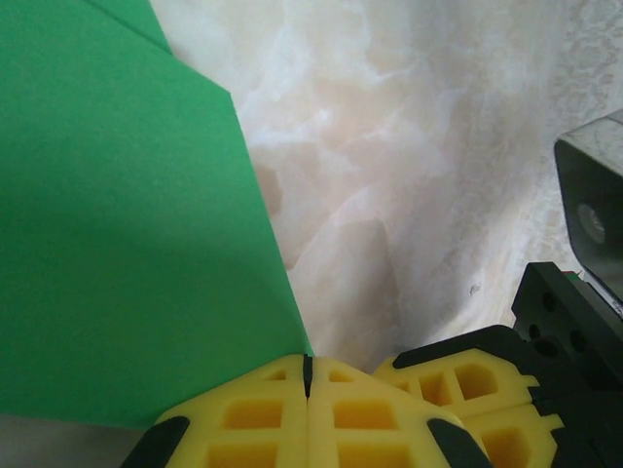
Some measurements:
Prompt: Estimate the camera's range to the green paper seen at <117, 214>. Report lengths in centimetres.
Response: 5.5 centimetres.

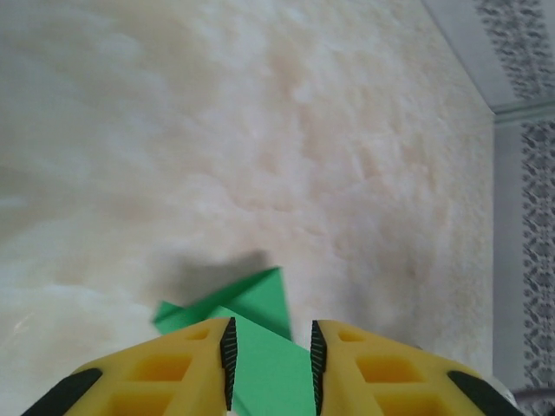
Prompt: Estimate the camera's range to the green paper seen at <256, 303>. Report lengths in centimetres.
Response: 19.6 centimetres.

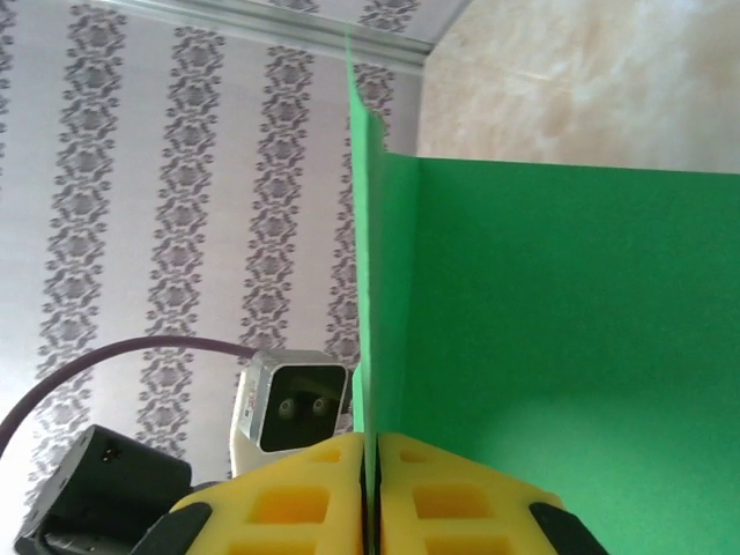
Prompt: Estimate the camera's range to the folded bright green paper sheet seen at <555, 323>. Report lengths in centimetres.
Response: 13.2 centimetres.

